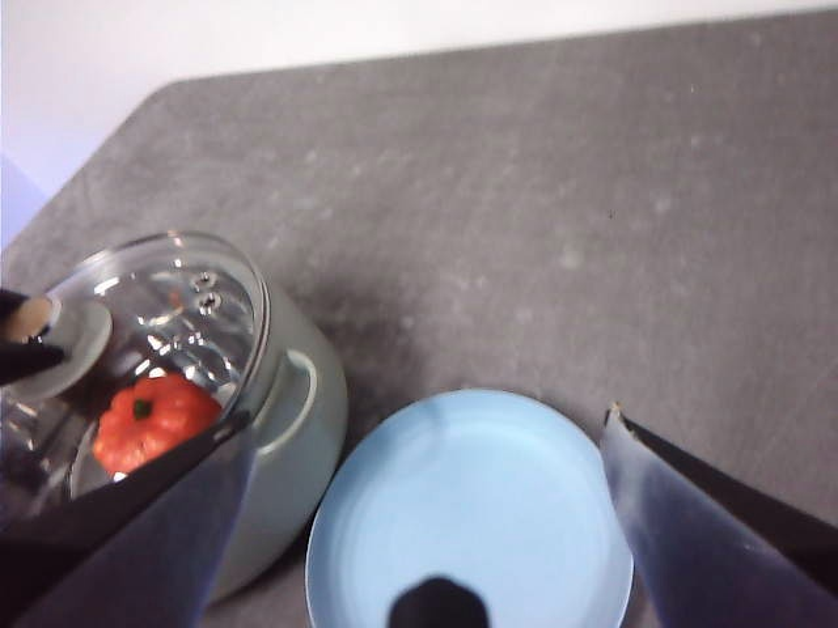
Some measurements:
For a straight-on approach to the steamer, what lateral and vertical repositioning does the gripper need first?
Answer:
Left: 7.2 centimeters; down: 10.4 centimeters
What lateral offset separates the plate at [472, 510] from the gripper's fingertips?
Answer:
Right: 2.8 centimeters
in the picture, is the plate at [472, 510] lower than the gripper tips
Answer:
Yes
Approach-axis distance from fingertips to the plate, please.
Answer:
About 19.5 centimeters
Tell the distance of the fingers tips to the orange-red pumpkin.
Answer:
About 30.9 centimeters
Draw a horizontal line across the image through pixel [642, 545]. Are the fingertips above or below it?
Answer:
Above
